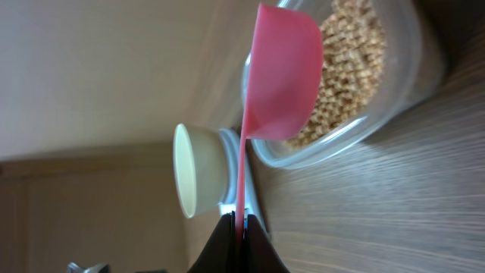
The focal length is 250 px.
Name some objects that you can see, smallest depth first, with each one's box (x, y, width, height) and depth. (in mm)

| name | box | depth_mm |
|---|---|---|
| clear plastic container | [252, 0, 193, 169] | 110 |
| white cup | [174, 124, 55, 94] | 372 |
| white plastic stand | [219, 129, 49, 104] | 429 |

